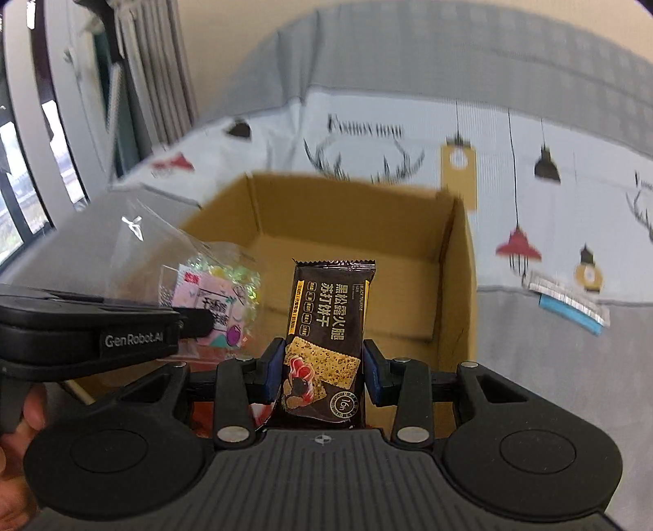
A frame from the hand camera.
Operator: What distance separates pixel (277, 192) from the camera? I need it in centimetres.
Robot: Estimated at 38.4 centimetres.
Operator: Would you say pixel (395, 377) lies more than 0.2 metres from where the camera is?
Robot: no
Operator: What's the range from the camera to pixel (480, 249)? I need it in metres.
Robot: About 0.399 metres from the camera.
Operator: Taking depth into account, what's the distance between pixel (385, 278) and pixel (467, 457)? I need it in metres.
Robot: approx 0.323 metres
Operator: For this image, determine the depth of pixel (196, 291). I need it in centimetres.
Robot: The camera is 19.8 centimetres from pixel (196, 291).
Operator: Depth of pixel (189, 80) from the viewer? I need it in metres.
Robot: 0.761 metres.
